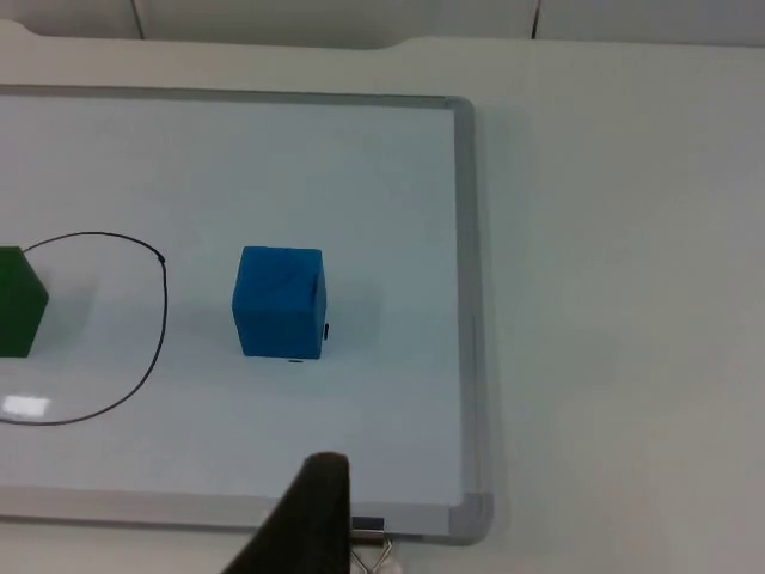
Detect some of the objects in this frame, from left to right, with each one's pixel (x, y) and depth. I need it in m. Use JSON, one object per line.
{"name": "whiteboard", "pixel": [215, 434], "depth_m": 0.429}
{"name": "blue cube", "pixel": [279, 301], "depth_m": 0.427}
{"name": "metal binder clip", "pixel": [368, 531], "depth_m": 0.388}

